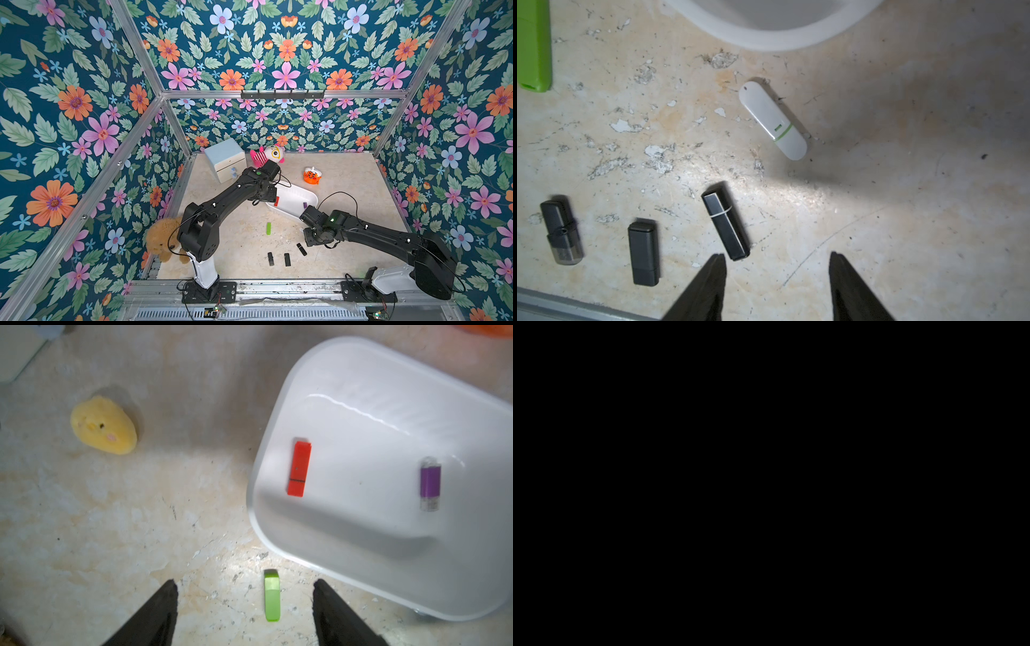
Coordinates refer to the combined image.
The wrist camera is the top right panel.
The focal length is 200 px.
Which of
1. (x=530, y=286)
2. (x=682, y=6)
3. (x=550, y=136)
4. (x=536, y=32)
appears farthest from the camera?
(x=530, y=286)

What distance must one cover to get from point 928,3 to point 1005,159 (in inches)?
4.27

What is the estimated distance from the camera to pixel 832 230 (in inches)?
6.25

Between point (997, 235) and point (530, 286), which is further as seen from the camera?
point (530, 286)

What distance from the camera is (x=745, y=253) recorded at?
0.520 ft

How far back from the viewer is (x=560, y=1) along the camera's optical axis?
123 mm

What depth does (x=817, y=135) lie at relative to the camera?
140mm

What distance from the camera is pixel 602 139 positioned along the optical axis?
147 mm

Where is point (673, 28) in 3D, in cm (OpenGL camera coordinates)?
(-6.5, 7.9, -12.5)

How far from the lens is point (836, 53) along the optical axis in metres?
0.125

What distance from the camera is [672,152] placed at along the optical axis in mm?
147

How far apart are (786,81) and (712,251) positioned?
0.139 meters

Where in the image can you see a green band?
[783,133]

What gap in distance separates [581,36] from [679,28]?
0.069 metres

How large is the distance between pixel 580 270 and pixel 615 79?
167mm

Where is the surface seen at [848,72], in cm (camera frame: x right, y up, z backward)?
(4.8, 5.2, -12.8)

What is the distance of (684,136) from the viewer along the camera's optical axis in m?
0.144

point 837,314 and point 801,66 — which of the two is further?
point 801,66
